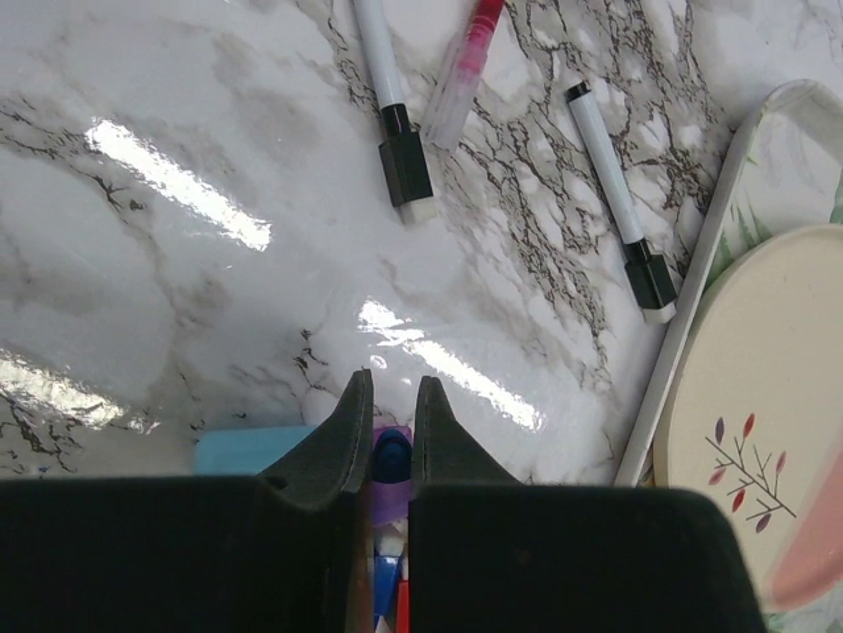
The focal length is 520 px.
Distance from the fingertips to the white pen @ (648,273): 13.8 centimeters.
